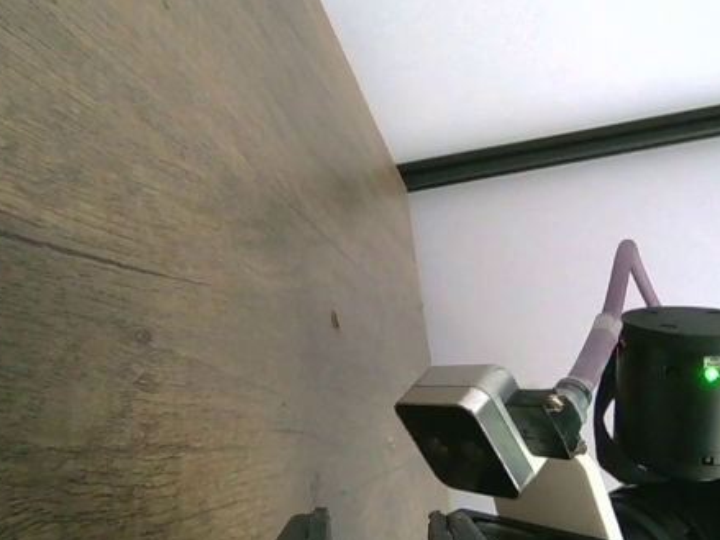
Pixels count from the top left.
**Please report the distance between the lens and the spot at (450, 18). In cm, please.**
About 51.6 cm from the camera.

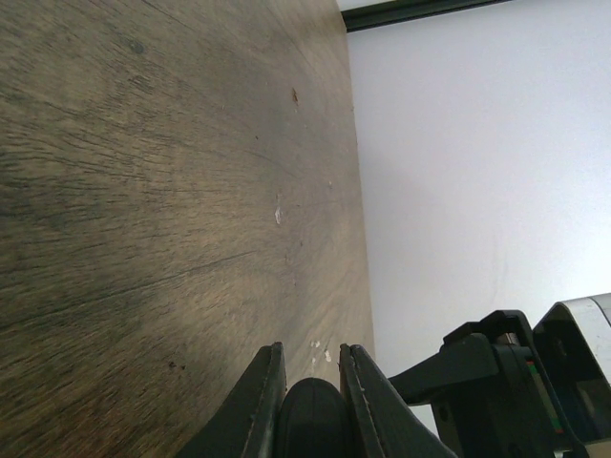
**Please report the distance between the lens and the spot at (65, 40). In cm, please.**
About 7.6 cm from the camera.

